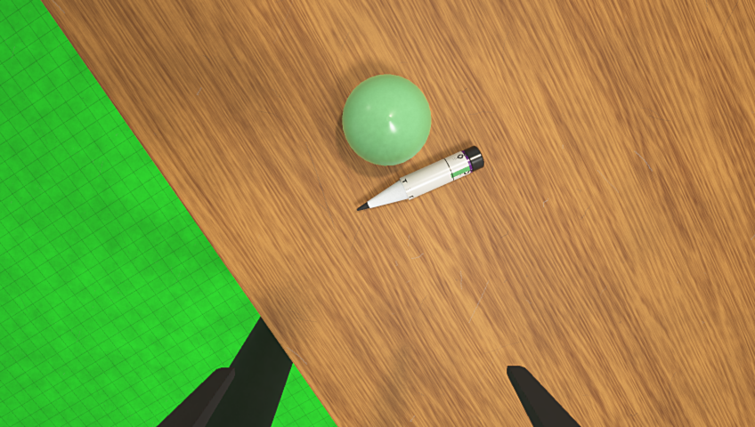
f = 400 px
How does the arm need to move the fingertips, in the gripper frame, to reach the marker at x=430, y=177?
a. 37mm to the right, then 59mm down, then 139mm forward
b. 37mm to the right, then 59mm up, then 139mm forward
c. 37mm to the left, then 59mm down, then 139mm forward
d. 37mm to the left, then 59mm up, then 139mm forward
b
How far must I push the gripper forward so the fingertips line up with pixel x=145, y=117?
a. 31mm
b. 327mm
c. 68mm
d. 150mm
d
Across and up/down, how far is pixel x=530, y=147 from where the TCP is pointing?
a. 111mm to the left, then 80mm down
b. 111mm to the left, then 80mm up
c. 111mm to the right, then 80mm down
d. 111mm to the right, then 80mm up
d
Pixel x=606, y=35 sideways from the fingers: how far?
a. 159mm to the right
b. 159mm to the left
a
With depth held fixed, what translation aligns the gripper with the ball at x=386, y=119?
a. 7mm to the right, then 96mm up
b. 7mm to the right, then 96mm down
a
From what the wrist cam shows, up or down to be dead-on pixel x=145, y=117?
a. down
b. up
b
What's the distance from my viewpoint to the ball at x=386, y=119?
a. 225mm
b. 349mm
a
Pixel x=145, y=117: left or right of the hand?
a. right
b. left
b
